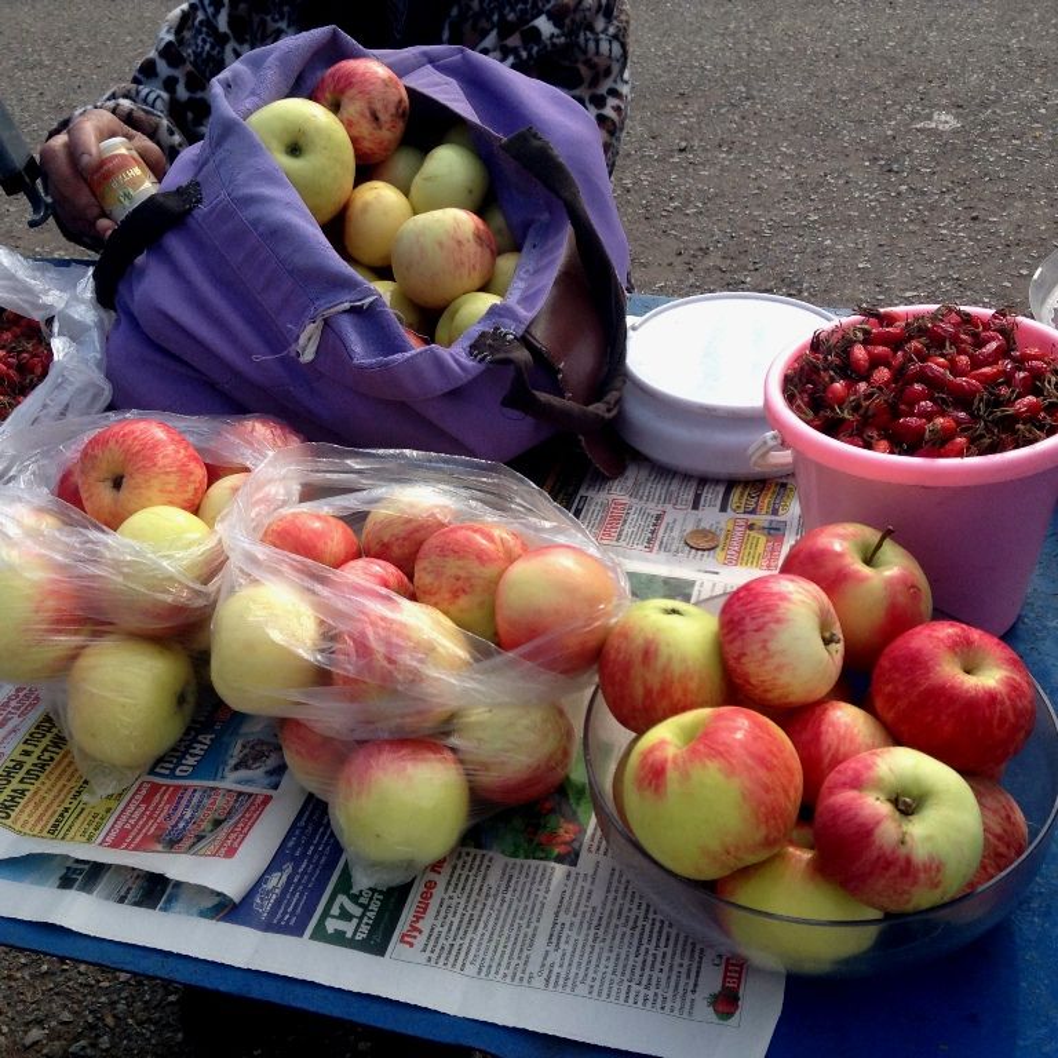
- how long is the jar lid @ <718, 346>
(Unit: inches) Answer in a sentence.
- A ruler laid along the jar lid @ <718, 346> would read about 5.5 inches.
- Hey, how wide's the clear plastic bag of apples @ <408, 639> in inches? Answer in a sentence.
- From the image, the width of the clear plastic bag of apples @ <408, 639> is estimated at 8.1 inches.
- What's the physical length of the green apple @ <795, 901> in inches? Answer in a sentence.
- Tip to tip, the green apple @ <795, 901> measures about 2.9 inches.
